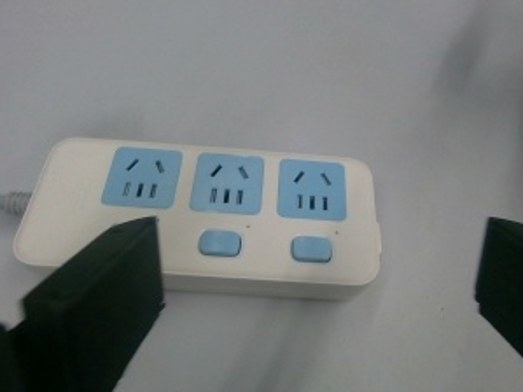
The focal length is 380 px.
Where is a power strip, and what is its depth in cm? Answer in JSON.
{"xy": [264, 214], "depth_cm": 18.4}
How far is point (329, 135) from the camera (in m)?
0.247
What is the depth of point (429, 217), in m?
0.224
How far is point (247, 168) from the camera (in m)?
0.195
